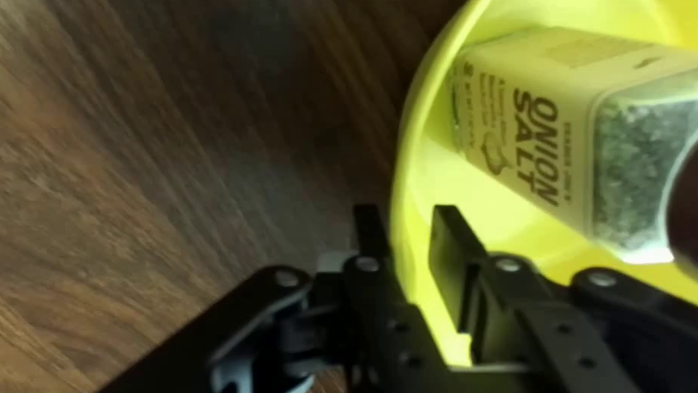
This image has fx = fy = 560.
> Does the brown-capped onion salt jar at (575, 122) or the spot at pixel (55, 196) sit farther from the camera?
The spot at pixel (55, 196)
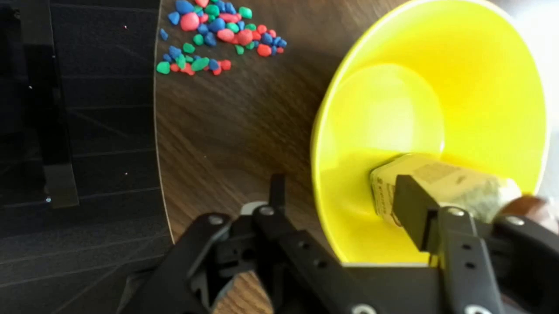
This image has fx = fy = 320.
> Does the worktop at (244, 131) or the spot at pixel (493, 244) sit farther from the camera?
The worktop at (244, 131)
